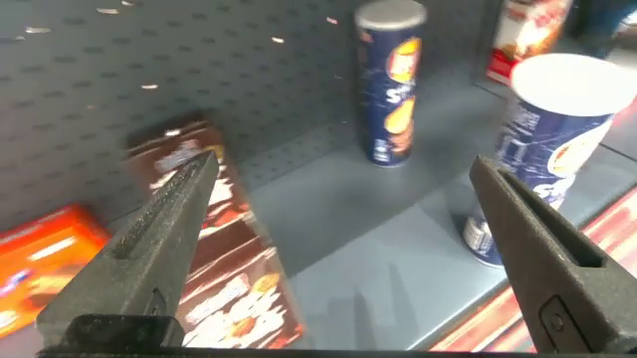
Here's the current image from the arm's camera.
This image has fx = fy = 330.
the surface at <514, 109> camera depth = 9.6 inches
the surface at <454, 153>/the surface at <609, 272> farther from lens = the surface at <454, 153>
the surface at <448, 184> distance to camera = 17.5 inches
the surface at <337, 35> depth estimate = 16.0 inches
